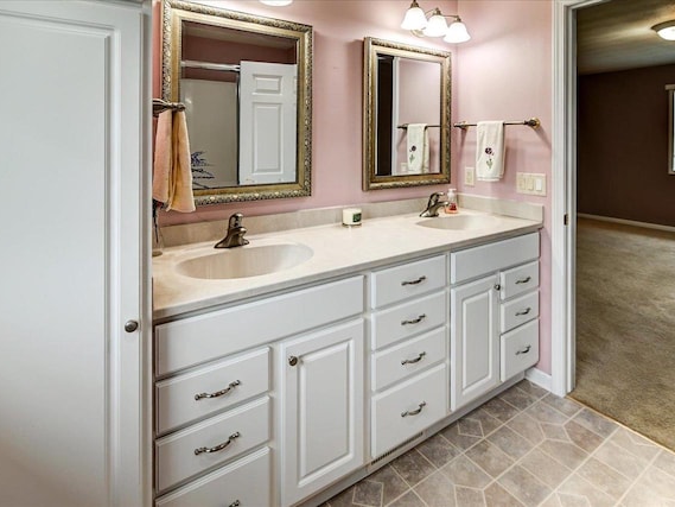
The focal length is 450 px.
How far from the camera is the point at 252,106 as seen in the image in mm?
1888

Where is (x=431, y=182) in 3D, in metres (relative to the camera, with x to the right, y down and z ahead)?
(0.54, -0.41, 2.61)

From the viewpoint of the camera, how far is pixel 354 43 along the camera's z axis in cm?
220

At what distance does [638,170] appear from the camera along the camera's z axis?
22.8 feet

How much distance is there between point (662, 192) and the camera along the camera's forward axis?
6.69 m

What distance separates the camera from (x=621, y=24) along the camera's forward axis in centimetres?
420

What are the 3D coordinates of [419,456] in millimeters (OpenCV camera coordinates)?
(336, 834, 1867)

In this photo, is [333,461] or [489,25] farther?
[489,25]

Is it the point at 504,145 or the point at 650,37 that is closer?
the point at 504,145

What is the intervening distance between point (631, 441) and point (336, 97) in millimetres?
2005

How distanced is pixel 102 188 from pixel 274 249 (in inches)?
35.2

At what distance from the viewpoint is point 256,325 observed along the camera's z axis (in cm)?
131

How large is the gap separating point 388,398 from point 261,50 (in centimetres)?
149

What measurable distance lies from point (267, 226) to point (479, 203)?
1305 mm

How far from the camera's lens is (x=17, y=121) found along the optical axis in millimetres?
883

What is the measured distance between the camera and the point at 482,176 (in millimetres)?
2472

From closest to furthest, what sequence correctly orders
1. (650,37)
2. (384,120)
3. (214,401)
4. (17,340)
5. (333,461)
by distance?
1. (17,340)
2. (214,401)
3. (333,461)
4. (384,120)
5. (650,37)

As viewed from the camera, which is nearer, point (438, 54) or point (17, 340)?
point (17, 340)

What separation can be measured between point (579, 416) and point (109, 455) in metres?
2.01

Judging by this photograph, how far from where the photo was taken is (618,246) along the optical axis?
5.75 m

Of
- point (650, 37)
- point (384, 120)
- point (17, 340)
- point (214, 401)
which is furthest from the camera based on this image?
point (650, 37)

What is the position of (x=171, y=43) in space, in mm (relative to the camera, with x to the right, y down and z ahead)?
(-609, -771, 1657)

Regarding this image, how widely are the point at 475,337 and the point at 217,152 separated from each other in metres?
1.36
